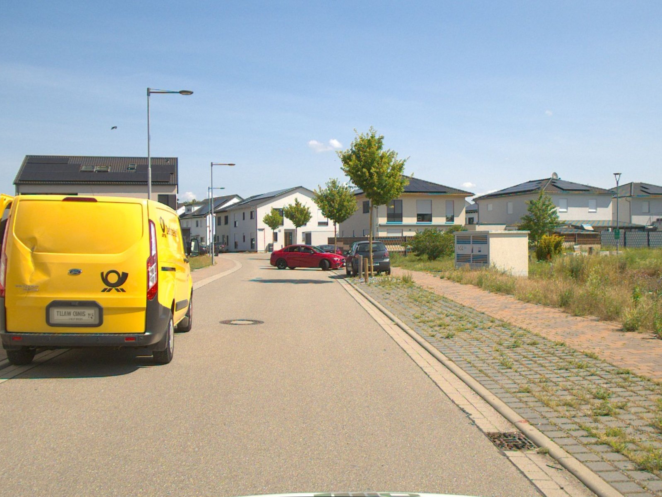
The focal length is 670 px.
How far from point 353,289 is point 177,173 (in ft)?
145

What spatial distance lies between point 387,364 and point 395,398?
1815 mm

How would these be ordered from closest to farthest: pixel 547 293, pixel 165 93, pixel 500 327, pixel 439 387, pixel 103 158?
1. pixel 439 387
2. pixel 500 327
3. pixel 547 293
4. pixel 165 93
5. pixel 103 158

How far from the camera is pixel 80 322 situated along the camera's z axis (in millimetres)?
7573

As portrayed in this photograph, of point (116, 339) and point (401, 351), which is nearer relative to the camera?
point (116, 339)

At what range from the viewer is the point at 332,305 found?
16365 mm

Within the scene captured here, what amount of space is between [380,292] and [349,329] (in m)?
8.15

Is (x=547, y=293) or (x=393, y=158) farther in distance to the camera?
(x=393, y=158)

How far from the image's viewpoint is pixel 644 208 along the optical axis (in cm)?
7615

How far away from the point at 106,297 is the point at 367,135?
60.3 feet

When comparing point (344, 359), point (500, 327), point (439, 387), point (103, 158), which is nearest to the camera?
point (439, 387)

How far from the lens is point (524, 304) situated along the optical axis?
14957mm

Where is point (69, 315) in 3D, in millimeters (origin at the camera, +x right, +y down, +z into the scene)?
(-2919, 713, 7472)

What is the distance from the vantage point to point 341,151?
82.5 feet

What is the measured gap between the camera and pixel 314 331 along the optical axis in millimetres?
11558

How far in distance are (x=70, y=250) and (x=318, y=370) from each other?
3.18 m

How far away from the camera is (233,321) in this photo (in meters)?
13.0

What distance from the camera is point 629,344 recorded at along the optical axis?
936 centimetres

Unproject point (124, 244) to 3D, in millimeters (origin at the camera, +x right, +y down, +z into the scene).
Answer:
(-2356, -41, 7630)

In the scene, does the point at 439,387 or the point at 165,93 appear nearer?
the point at 439,387

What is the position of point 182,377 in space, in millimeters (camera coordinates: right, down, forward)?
(-1700, 1400, 7642)

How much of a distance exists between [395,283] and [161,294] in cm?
1527

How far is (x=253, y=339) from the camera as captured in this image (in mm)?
10587
